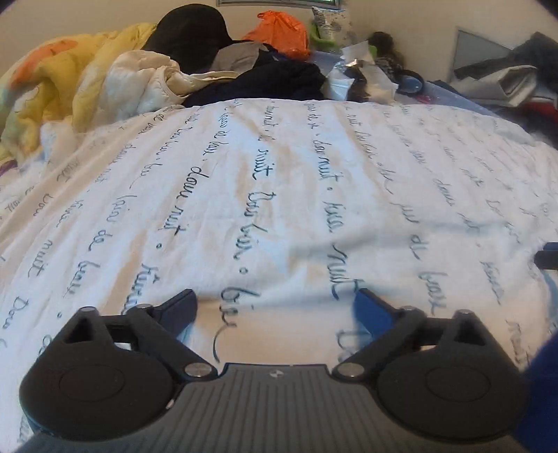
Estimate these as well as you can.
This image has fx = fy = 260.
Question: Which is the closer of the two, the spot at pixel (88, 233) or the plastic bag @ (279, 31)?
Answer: spot at pixel (88, 233)

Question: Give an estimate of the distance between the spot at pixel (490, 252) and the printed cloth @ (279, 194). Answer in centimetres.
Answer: 19.8

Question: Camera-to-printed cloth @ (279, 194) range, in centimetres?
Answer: 22.0

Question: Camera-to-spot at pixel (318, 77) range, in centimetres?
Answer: 49.9

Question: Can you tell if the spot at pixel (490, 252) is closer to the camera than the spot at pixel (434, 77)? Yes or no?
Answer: Yes.

